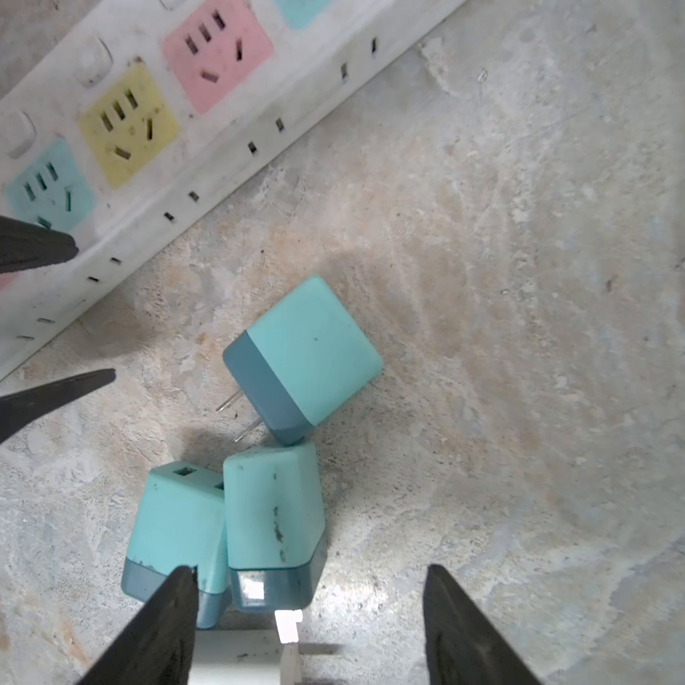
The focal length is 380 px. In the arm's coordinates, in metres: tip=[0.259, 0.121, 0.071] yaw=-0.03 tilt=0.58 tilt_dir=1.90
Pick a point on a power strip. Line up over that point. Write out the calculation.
Power strip: pixel (173, 91)
Going straight down, the gripper lands at: (343, 506)
Gap right in the image ≈ -0.060 m
Gap up in the image ≈ 0.152 m
Image right, in the arm's axes = (cos(yaw), sin(yaw)) = (cos(-0.03), sin(-0.03)) = (1.000, -0.030)
Image up, in the arm's axes = (-sin(yaw), cos(yaw)) = (0.030, 1.000)
Move = gap right × image right + gap up × image up = -0.060 × (1.000, -0.030) + 0.152 × (0.030, 1.000) = (-0.055, 0.154) m
New position = tip + move = (0.259, 0.121) + (-0.055, 0.154) = (0.204, 0.275) m
Length of the move = √((-0.055)² + 0.154²) = 0.164 m
Lined up to begin with (within 0.02 m)? 0.164 ≥ 0.02, so no
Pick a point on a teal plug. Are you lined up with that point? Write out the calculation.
Teal plug: pixel (177, 536)
Going straight down, the gripper lands at: (343, 506)
Gap right in the image ≈ -0.059 m
Gap up in the image ≈ -0.007 m
Image right, in the arm's axes = (cos(yaw), sin(yaw)) = (cos(-0.03), sin(-0.03)) = (1.000, -0.030)
Image up, in the arm's axes = (-sin(yaw), cos(yaw)) = (0.030, 1.000)
Move = gap right × image right + gap up × image up = -0.059 × (1.000, -0.030) + (-0.007) × (0.030, 1.000) = (-0.059, -0.005) m
New position = tip + move = (0.259, 0.121) + (-0.059, -0.005) = (0.200, 0.116) m
Length of the move = √((-0.059)² + (-0.005)²) = 0.059 m
Lined up (within 0.02 m)? 0.059 ≥ 0.02, so no
